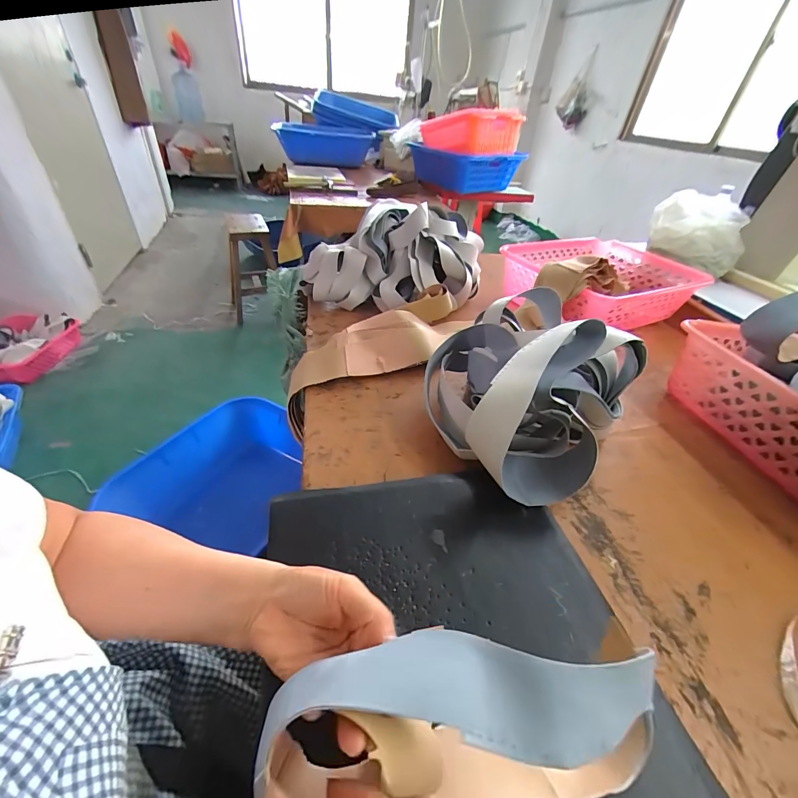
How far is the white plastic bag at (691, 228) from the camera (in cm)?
96.3
